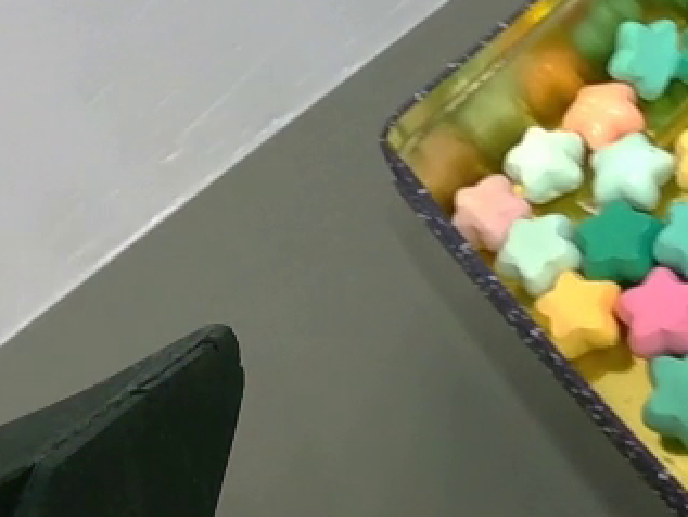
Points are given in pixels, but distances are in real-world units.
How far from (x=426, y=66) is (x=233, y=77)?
70 mm

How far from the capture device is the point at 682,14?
24.4 centimetres

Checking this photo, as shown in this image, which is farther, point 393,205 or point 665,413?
point 393,205

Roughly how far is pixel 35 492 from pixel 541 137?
184mm

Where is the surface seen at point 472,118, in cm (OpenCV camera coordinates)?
(3.6, -3.9, 23.5)

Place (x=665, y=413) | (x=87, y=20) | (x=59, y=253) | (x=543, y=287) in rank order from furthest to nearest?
(x=59, y=253) → (x=87, y=20) → (x=543, y=287) → (x=665, y=413)

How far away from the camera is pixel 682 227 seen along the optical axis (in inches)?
8.04

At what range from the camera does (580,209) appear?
0.770ft

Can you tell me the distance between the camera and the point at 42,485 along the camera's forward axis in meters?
0.091

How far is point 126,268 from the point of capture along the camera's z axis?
13.43 inches

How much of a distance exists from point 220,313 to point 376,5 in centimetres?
12.6

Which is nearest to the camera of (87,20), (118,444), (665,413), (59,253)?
(118,444)

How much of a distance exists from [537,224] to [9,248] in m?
0.202

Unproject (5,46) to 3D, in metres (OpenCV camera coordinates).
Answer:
(-0.104, -0.066, 0.280)

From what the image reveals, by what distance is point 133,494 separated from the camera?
0.113 metres

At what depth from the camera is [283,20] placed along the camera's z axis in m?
0.307

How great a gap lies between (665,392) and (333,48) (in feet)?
0.624

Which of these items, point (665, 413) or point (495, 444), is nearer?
point (665, 413)

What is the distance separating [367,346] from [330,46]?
0.399 ft

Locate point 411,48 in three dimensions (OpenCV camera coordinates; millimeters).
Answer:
(26, -80, 320)

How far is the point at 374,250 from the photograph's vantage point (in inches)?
11.05

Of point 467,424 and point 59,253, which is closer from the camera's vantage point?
point 467,424

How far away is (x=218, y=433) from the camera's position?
0.470 ft
